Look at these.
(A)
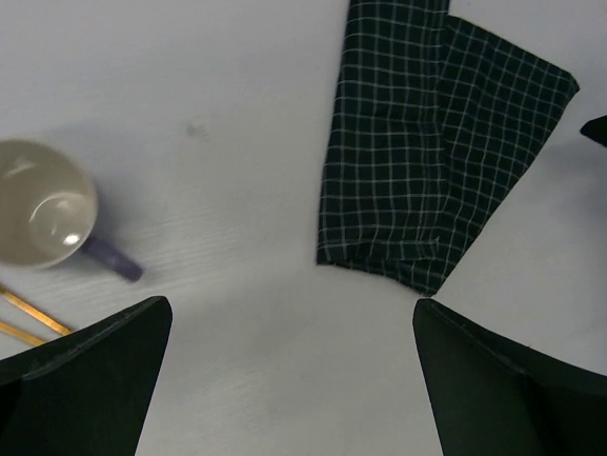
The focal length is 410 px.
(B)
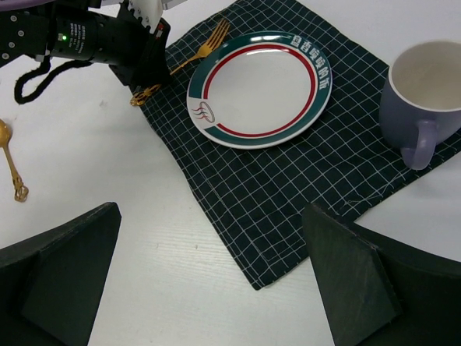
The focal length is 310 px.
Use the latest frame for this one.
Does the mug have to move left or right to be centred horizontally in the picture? left
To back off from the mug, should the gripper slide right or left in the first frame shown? right
